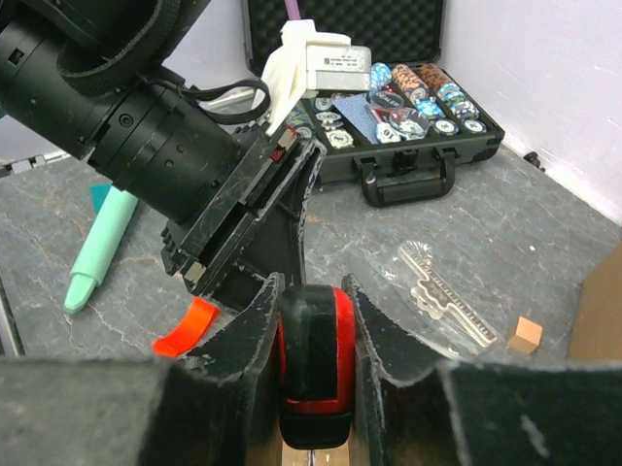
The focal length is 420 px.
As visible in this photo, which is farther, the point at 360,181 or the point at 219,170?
the point at 360,181

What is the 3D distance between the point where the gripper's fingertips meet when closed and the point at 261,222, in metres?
0.070

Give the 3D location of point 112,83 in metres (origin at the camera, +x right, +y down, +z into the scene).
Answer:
(-0.082, -0.062, 0.174)

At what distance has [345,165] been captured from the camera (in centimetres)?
54.5

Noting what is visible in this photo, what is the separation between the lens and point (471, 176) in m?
0.620

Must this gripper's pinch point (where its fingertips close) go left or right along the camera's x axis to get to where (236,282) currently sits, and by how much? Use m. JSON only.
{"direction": "left", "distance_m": 0.041}

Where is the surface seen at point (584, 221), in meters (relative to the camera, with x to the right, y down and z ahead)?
(0.385, -0.016, 0.578)

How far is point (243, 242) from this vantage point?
8.20 inches

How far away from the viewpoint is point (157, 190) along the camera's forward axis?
0.206 metres

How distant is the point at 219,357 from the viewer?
7.7 cm

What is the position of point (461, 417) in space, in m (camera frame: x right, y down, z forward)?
(0.014, 0.017, 0.039)

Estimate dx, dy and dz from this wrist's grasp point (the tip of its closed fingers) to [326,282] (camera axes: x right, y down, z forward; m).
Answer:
(0.016, 0.039, 0.329)

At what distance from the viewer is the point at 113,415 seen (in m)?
0.034

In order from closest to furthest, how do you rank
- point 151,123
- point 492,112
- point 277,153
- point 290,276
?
1. point 151,123
2. point 277,153
3. point 290,276
4. point 492,112

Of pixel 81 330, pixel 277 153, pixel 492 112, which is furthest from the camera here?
pixel 492 112

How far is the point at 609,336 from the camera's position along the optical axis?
0.365 meters

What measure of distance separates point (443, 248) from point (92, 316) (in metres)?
0.406

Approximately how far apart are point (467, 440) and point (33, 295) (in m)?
0.505

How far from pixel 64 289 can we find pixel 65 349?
0.070 metres

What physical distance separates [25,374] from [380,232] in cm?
51.1

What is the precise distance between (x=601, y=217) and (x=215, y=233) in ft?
1.956

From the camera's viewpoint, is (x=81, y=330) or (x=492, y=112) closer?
(x=81, y=330)

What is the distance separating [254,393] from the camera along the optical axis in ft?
0.244

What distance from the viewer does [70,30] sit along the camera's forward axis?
0.520ft

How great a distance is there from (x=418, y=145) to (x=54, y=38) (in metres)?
0.464

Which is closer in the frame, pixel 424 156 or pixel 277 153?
pixel 277 153

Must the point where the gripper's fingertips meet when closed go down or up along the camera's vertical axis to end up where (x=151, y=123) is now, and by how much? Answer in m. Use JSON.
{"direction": "up", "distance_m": 0.067}
